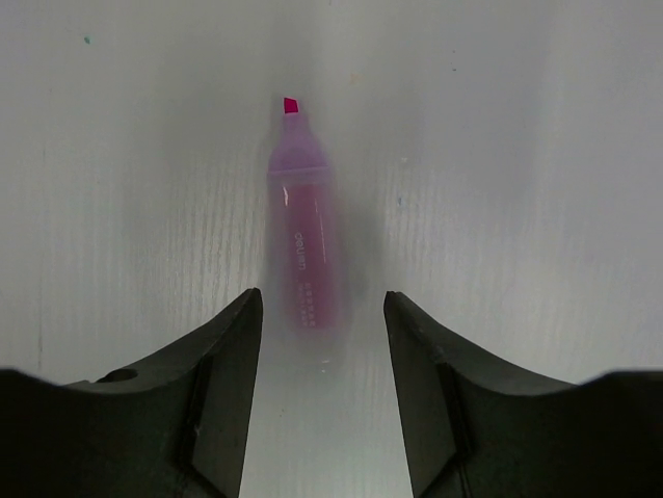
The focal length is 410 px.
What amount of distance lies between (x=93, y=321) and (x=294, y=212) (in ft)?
0.305

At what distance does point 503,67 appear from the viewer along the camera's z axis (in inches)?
6.02

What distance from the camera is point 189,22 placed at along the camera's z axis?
0.147 metres

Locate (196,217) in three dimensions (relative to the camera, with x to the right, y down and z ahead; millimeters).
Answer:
(-52, -12, 157)

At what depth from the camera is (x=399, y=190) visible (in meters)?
0.158

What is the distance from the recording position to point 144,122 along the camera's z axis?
0.496ft

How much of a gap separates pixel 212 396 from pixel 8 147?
135 millimetres

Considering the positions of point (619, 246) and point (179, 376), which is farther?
point (619, 246)

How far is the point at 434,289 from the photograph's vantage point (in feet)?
0.540

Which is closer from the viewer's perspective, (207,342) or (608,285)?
(207,342)

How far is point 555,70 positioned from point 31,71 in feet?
0.641

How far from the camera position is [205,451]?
3.20 inches

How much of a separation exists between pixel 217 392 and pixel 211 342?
0.48 inches

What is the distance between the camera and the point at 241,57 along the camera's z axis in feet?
0.489

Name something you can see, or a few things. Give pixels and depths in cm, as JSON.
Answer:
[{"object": "pink pen", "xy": [300, 238], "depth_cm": 15.3}]

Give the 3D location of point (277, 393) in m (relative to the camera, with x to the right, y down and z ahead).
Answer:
(-0.022, 0.060, 0.169)

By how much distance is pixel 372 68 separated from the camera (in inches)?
5.96

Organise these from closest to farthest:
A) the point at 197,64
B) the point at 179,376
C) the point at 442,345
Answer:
the point at 179,376
the point at 442,345
the point at 197,64
